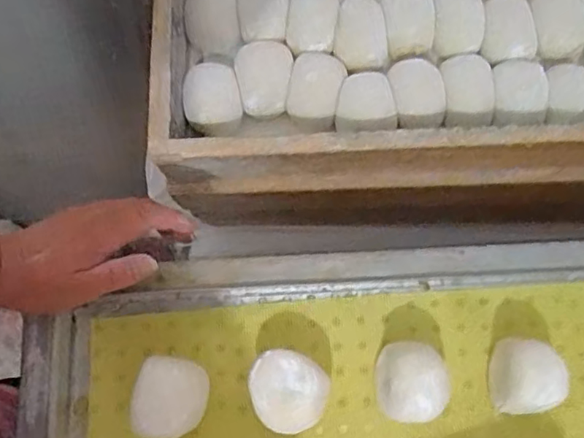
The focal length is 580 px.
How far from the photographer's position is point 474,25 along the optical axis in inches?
22.11

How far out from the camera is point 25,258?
1.315 feet

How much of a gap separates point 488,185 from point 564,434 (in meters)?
0.241

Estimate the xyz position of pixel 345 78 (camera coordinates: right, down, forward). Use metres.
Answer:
(0.051, -0.133, 0.542)

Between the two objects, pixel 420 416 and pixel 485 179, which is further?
pixel 485 179

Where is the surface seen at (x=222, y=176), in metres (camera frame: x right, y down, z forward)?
(-0.065, -0.040, 0.541)

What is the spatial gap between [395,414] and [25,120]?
39.37 inches

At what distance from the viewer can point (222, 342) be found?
0.474 m

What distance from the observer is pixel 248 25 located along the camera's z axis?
1.843 feet

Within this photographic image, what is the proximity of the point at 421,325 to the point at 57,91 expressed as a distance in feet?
2.990

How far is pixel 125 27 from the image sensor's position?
3.332ft

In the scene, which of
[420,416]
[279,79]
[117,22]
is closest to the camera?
[420,416]

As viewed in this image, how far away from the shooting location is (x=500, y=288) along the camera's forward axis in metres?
0.474

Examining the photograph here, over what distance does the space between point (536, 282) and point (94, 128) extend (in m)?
0.970

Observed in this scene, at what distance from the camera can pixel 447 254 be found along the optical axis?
437 mm

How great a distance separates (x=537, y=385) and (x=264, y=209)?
1.070 ft

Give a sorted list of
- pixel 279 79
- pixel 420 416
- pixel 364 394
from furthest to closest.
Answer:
1. pixel 279 79
2. pixel 364 394
3. pixel 420 416

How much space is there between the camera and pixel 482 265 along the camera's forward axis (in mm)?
435

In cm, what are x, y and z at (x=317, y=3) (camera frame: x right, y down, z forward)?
(2.5, -21.0, 55.9)

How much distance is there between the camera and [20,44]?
1.021 meters

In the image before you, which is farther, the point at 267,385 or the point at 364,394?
the point at 364,394

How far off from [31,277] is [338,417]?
0.829 ft

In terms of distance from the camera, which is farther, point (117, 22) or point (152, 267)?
point (117, 22)
